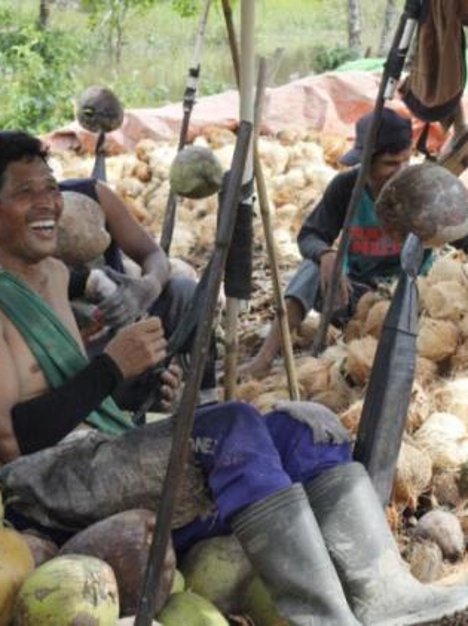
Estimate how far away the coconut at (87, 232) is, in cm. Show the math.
Edges: (76, 191), (76, 266)
True span ≈ 26.3 cm
Apparent span = 266 - 191 = 75 px
Focal length ≈ 1210 px
Depth = focal length · true span / apparent span = 1210 · 26.3 / 75 = 424.3 cm
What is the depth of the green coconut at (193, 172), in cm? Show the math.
Edges: (169, 172), (225, 172)
True span ≈ 18.8 cm
Apparent span = 225 - 169 = 56 px
Depth = focal length · true span / apparent span = 1210 · 18.8 / 56 = 406.2 cm
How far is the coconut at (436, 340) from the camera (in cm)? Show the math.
Edges: (438, 319), (438, 363)
True span ≈ 17.2 cm
Apparent span = 363 - 319 = 44 px
Depth = focal length · true span / apparent span = 1210 · 17.2 / 44 = 473.0 cm
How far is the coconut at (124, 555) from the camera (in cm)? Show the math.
Edges: (87, 527), (165, 602)
True span ≈ 23.0 cm
Apparent span = √((165 - 87)² + (602 - 527)²) = 108 px
Depth = focal length · true span / apparent span = 1210 · 23.0 / 108 = 257.7 cm
